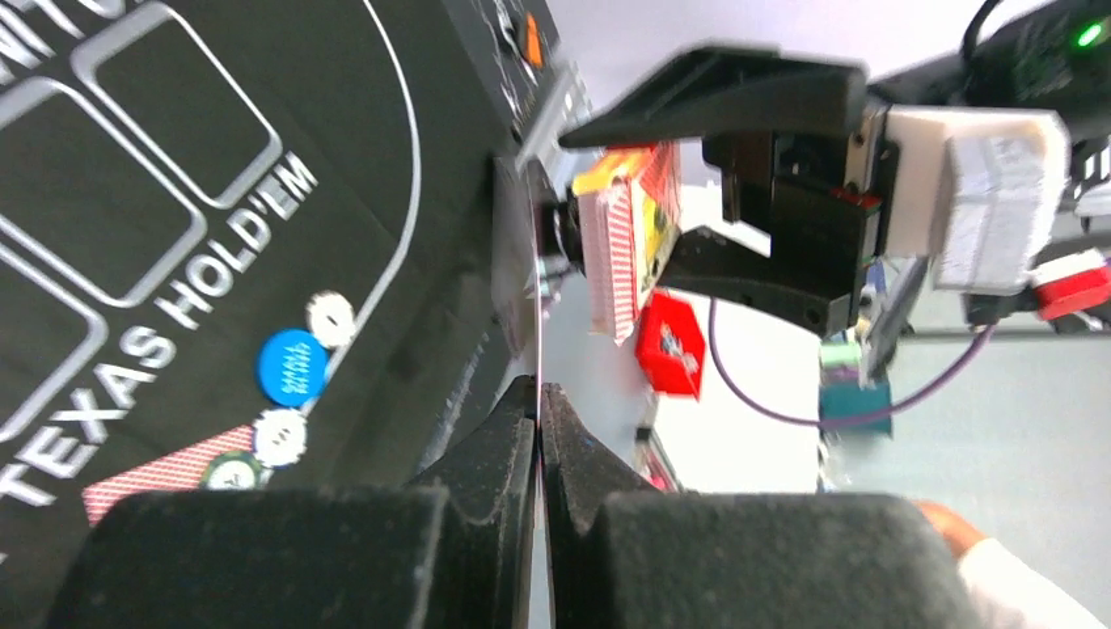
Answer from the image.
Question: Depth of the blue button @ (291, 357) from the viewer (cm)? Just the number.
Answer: 37.0

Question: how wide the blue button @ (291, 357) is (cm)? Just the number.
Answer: 4.6

